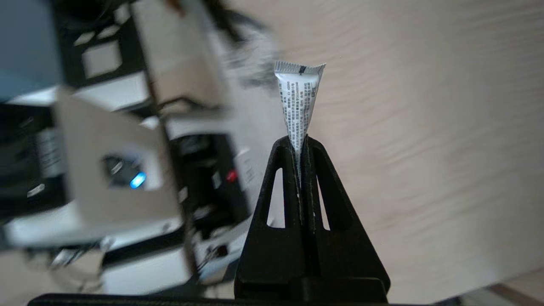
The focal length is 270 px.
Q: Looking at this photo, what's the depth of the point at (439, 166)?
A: ~273 millimetres
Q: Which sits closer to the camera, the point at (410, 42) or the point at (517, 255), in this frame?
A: The point at (517, 255)
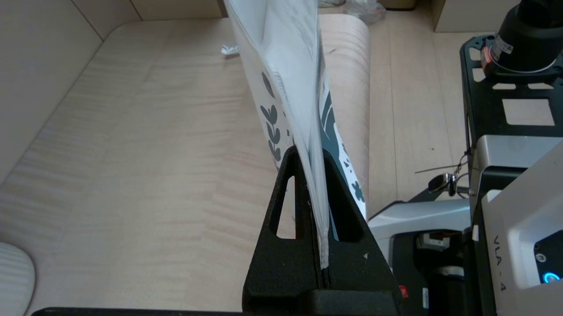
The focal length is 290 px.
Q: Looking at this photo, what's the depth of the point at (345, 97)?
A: ~287 millimetres
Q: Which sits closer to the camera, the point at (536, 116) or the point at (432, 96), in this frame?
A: The point at (536, 116)
